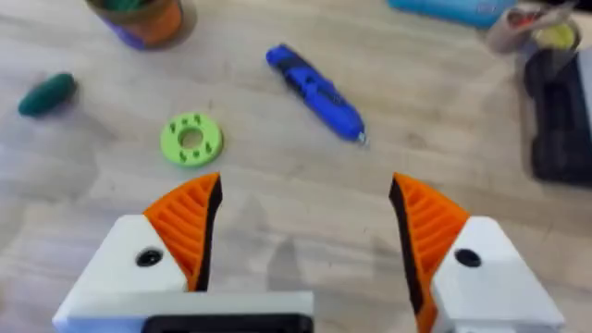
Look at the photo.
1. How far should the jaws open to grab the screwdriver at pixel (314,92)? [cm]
5.3 centimeters
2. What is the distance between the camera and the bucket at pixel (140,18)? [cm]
50.3 centimeters
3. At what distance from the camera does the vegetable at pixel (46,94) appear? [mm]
514 millimeters
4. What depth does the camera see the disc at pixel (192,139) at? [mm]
528 millimeters
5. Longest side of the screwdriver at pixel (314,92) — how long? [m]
0.213 meters
